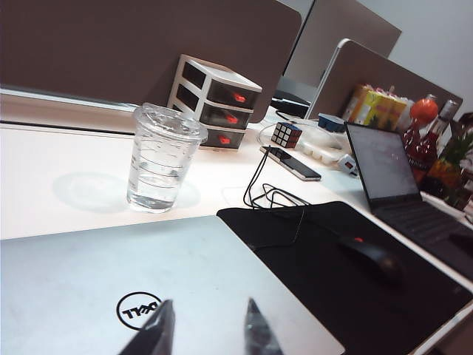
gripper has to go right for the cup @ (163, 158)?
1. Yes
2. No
2

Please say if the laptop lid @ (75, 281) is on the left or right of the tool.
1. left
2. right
1

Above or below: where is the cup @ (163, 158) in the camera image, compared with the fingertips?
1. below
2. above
2

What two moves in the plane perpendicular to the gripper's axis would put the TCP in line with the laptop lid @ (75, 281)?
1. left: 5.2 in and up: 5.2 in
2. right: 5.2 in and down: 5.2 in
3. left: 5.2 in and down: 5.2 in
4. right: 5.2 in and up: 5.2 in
3

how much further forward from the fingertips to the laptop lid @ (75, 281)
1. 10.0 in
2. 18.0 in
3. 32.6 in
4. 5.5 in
4

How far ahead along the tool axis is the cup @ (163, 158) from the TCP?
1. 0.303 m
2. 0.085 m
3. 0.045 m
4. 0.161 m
1

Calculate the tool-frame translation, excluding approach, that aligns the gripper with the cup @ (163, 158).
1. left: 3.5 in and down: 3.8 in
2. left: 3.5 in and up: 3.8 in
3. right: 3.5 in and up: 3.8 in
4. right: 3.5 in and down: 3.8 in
1

